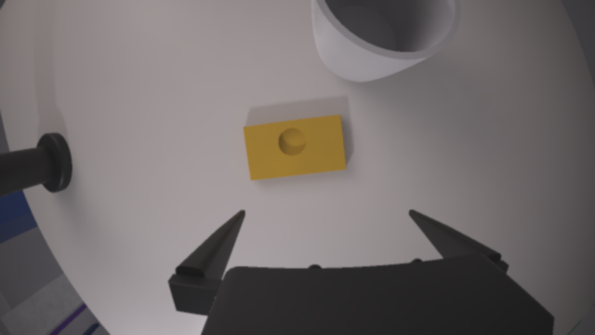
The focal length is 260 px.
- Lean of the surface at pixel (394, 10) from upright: 5 degrees
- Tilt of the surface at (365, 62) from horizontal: 89 degrees
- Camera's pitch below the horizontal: 81 degrees
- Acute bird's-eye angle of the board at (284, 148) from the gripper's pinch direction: 8 degrees
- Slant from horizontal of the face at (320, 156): 0 degrees
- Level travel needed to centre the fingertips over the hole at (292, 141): 0.050 m
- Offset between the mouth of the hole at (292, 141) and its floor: 0.004 m
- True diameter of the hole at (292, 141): 0.027 m
